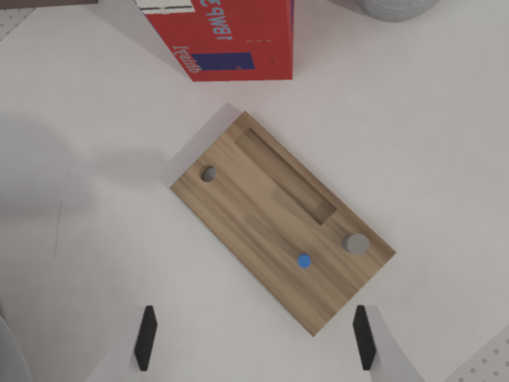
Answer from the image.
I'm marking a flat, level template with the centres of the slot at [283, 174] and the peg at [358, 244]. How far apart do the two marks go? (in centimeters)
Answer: ~5.3cm.
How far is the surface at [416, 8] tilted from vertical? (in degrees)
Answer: ~10°.
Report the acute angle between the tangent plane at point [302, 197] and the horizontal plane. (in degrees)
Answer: ~0°.
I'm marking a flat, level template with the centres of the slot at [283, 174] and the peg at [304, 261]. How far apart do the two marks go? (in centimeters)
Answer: ~4.9cm.
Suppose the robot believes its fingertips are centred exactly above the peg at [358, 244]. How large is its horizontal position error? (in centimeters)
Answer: ~4.9cm.
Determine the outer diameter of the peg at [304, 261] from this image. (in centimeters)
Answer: ~0.6cm.
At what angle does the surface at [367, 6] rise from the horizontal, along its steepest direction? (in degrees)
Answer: ~75°.
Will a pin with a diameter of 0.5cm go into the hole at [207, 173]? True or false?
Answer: True.
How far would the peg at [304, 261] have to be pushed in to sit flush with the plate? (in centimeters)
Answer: ~2.5cm.
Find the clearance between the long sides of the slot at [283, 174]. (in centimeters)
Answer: ~1.3cm.
